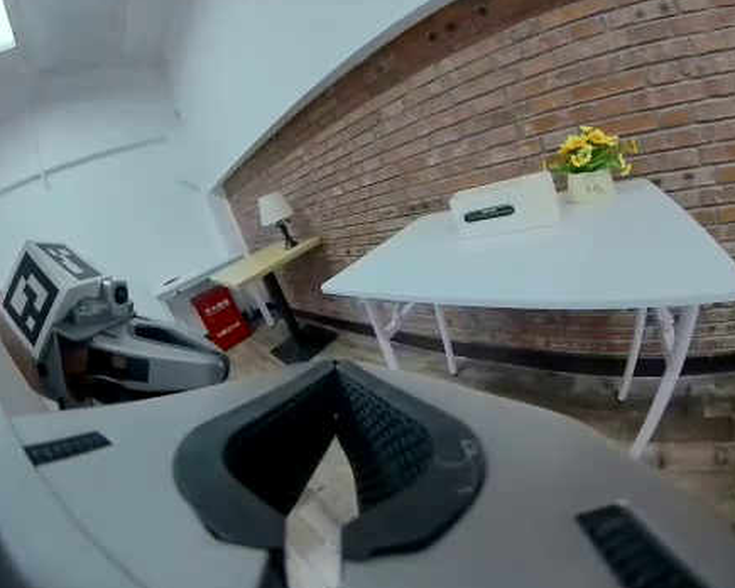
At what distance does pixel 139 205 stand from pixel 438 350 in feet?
8.79

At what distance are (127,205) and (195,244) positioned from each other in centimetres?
74.2

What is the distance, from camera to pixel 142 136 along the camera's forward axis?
1594 millimetres

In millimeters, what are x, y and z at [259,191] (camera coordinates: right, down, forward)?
(-839, -780, 1765)

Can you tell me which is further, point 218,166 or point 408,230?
point 218,166

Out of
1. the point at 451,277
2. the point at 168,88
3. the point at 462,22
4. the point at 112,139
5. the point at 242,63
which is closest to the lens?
the point at 451,277

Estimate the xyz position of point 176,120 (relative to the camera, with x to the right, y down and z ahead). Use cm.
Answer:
(-193.6, -169.9, 178.9)

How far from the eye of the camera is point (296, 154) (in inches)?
51.32

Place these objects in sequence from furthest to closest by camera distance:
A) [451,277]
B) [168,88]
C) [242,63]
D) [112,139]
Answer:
[168,88] → [112,139] → [242,63] → [451,277]

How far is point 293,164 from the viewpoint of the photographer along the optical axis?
1370mm

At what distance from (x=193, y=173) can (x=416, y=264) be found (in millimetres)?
2561

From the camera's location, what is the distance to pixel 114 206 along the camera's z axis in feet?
5.05

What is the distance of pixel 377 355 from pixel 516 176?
1190 millimetres

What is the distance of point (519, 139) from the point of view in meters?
0.66

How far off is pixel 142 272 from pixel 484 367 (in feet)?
8.68

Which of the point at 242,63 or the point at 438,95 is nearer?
the point at 438,95

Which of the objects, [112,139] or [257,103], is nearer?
[257,103]

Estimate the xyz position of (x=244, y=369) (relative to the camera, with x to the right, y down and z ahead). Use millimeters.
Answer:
(-919, 600, 1827)

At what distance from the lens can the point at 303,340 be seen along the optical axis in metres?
1.93

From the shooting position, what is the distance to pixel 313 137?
1160mm

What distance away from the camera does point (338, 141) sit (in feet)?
3.55

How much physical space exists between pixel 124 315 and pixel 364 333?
163.0cm

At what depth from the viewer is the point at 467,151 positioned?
785 millimetres
